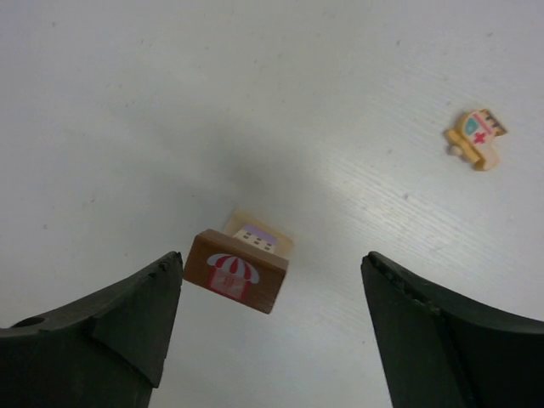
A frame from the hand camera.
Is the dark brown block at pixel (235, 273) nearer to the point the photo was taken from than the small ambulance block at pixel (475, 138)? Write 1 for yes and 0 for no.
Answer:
1
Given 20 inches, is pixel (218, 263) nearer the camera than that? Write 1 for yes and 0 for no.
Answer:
1
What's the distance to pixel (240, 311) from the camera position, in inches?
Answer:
12.1
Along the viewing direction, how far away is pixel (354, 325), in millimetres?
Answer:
299
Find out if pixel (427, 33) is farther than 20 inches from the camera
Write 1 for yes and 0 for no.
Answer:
0
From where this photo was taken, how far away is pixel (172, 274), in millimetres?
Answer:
133
